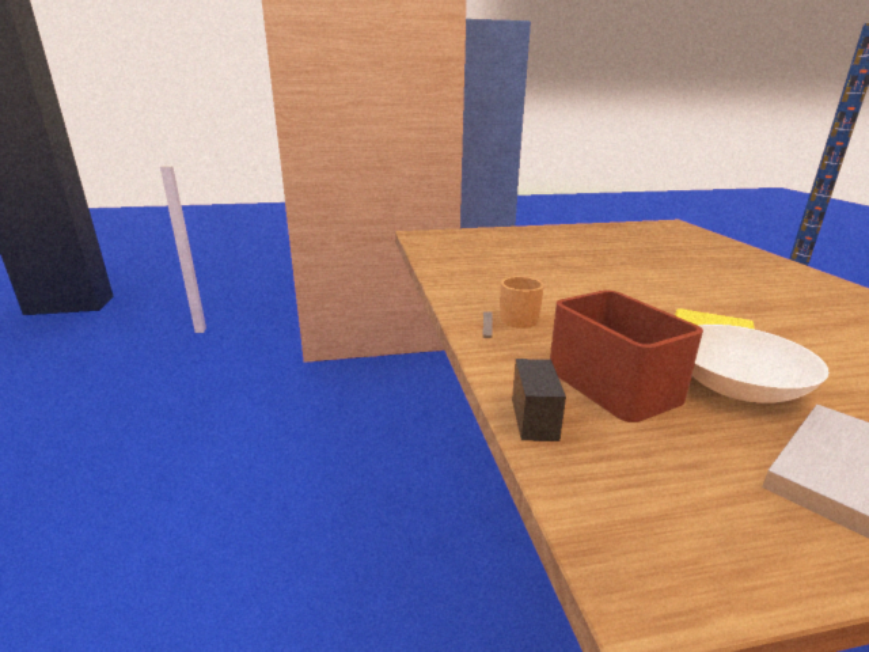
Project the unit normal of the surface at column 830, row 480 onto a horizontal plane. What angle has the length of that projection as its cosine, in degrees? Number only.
90
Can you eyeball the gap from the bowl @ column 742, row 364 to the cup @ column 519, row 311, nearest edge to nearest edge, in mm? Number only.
180
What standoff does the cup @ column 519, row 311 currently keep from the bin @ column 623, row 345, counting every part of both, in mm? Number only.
95
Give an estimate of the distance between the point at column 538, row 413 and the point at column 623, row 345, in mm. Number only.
110
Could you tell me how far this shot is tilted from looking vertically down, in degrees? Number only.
65
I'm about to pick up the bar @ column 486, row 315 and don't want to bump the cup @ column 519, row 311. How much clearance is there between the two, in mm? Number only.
12
